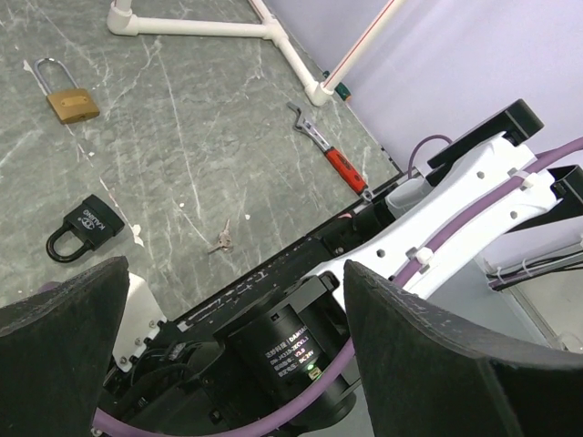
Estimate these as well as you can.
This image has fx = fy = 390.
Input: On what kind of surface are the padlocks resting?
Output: A grey, marble-patterned surface
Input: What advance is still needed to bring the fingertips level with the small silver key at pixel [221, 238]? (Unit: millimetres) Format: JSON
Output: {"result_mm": 265}
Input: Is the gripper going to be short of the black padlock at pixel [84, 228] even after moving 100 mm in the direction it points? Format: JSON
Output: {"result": true}
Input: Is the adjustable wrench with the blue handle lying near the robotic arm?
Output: The adjustable wrench near the robotic arm has a red and black handle, not a blue one.
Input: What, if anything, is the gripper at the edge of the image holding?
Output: Nothing
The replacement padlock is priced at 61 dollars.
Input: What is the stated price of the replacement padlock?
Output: The replacement padlock is priced at 61 dollars.
